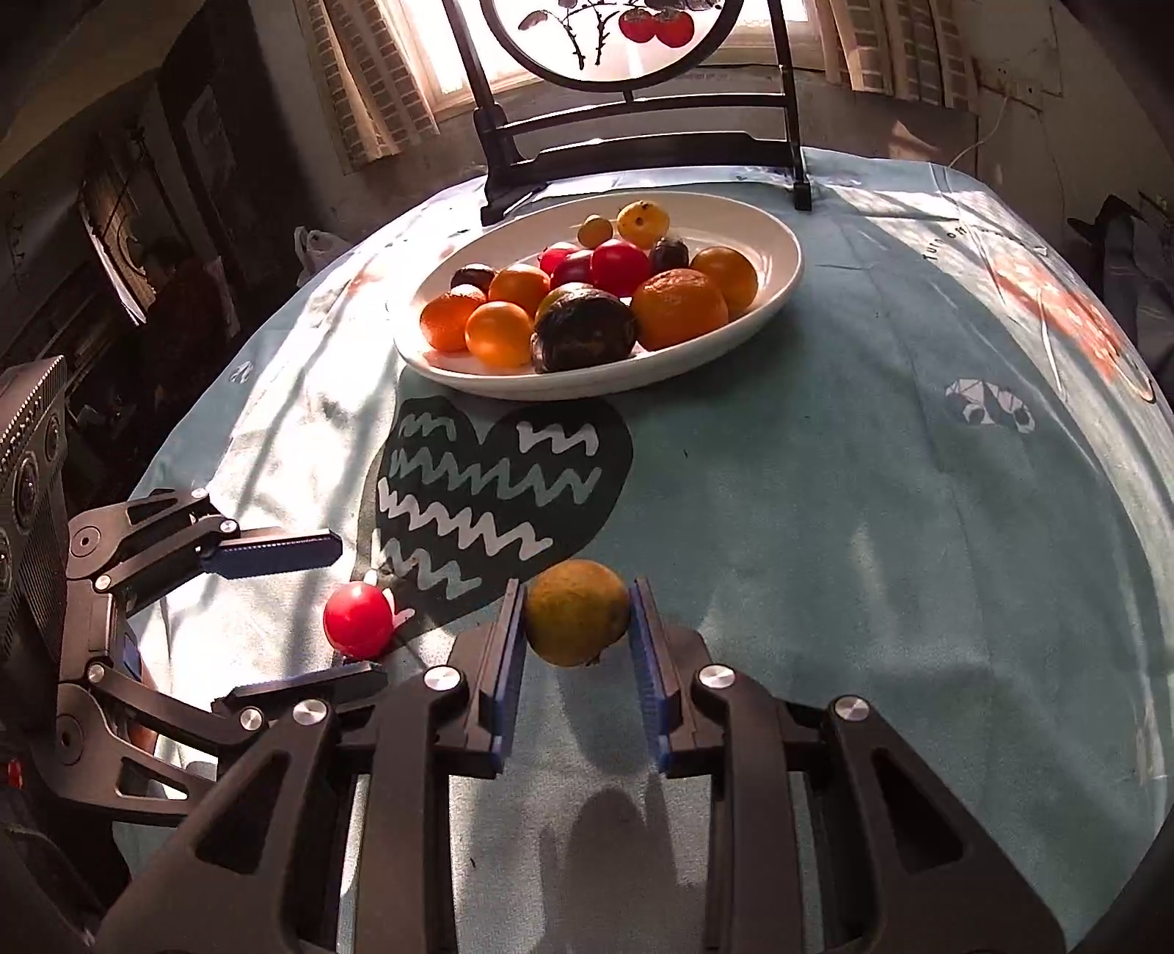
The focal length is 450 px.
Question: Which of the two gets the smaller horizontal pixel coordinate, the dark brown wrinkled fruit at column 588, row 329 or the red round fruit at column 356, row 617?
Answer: The red round fruit

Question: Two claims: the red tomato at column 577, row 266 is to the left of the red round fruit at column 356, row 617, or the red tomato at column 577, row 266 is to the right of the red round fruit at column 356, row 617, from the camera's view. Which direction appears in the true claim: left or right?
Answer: Right

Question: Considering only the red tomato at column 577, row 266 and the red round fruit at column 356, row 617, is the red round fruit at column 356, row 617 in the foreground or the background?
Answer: The foreground

